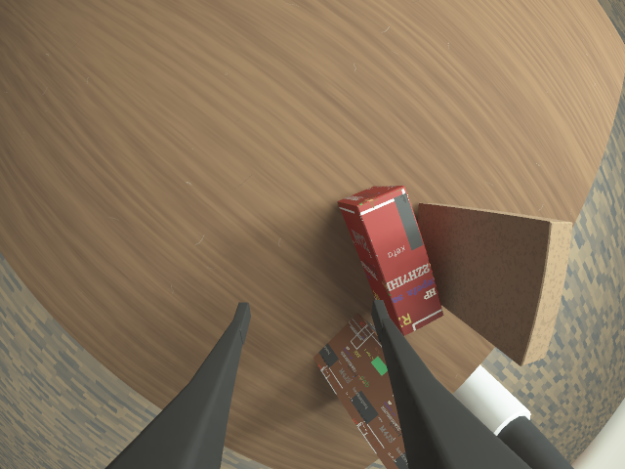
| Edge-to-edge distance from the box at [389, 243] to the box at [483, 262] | 6 millimetres |
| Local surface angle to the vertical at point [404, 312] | 90 degrees |
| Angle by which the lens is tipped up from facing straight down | 10 degrees |
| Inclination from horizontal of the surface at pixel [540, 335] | 0 degrees |
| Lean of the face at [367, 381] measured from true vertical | 28 degrees |
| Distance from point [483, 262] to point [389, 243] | 66 millimetres |
